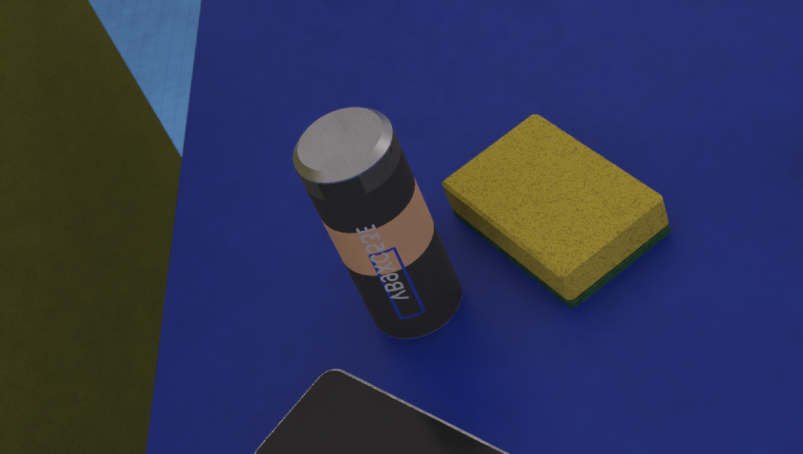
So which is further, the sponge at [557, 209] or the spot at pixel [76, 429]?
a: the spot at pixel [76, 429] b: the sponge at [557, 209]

a

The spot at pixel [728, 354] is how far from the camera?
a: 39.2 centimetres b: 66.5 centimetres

b

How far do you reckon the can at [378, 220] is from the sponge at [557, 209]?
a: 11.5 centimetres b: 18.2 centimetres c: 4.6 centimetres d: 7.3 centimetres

a

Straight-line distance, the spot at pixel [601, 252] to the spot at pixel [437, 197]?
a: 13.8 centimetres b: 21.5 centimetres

a

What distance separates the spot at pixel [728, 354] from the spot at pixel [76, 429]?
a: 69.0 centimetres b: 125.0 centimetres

a

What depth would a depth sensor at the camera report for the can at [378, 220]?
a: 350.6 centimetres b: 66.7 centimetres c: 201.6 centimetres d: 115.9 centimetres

b

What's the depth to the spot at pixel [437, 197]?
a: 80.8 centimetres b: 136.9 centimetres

a

